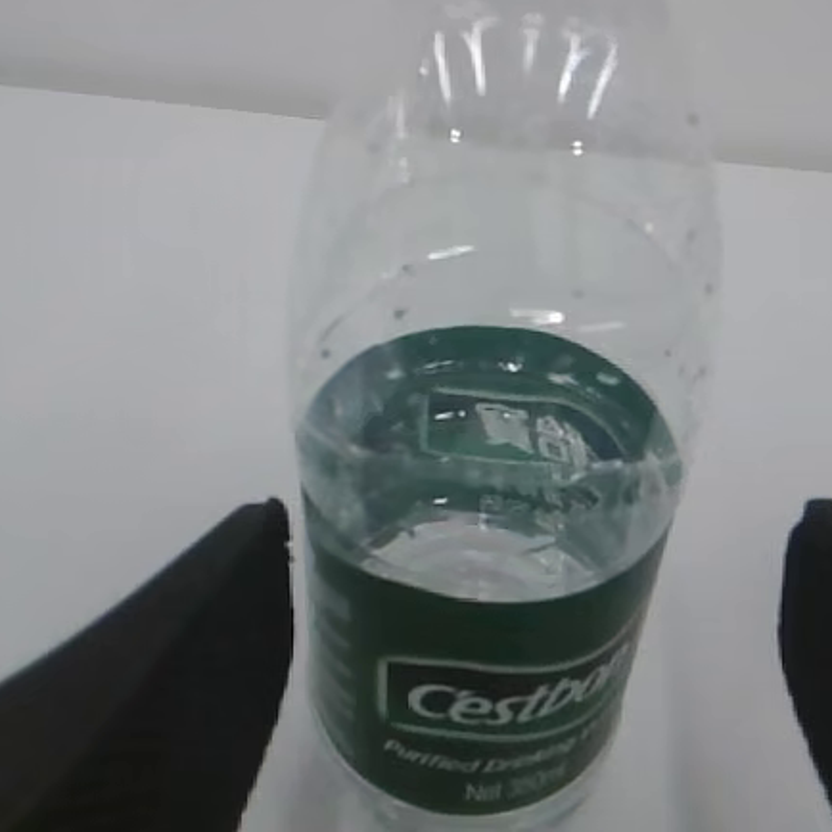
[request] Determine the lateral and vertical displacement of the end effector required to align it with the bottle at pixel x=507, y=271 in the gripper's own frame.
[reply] Left 0.6 centimeters and down 4.1 centimeters.
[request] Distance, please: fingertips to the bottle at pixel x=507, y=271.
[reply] Approx. 21.2 centimeters.
